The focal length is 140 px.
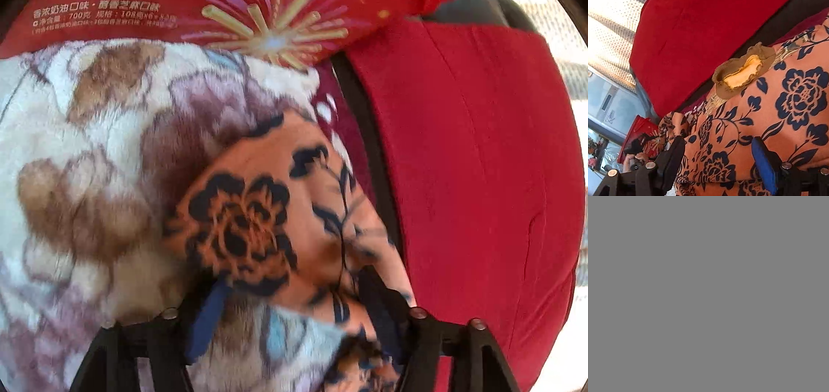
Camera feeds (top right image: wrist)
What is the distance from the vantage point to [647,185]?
0.057 metres

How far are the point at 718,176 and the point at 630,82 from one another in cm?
138.8

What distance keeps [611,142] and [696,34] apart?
161.7cm

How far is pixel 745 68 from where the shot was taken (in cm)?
25.3

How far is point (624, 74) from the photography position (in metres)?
1.182

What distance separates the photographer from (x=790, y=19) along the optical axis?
0.707 ft

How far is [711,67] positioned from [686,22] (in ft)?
0.584

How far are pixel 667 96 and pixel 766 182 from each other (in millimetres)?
649

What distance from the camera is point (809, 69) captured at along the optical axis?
0.420 ft

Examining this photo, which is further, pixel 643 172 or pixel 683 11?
pixel 683 11

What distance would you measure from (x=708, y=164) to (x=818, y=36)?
0.828 feet

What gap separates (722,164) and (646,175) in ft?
0.447

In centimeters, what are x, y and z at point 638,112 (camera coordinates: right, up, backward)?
(-72.1, -14.0, -128.6)

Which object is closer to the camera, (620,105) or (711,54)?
(711,54)

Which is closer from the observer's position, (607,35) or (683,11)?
(683,11)

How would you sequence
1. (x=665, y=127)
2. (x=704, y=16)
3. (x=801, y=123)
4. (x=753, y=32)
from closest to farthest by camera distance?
(x=801, y=123), (x=753, y=32), (x=704, y=16), (x=665, y=127)

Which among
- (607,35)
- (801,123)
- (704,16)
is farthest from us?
(607,35)

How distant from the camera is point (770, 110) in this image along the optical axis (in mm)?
157

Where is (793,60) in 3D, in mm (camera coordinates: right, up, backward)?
(113, 51, -156)

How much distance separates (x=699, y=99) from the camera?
1.600ft

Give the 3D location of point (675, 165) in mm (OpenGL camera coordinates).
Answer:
(-24, -48, -88)

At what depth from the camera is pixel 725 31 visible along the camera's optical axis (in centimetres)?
33.3

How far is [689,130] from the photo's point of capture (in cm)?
37.2
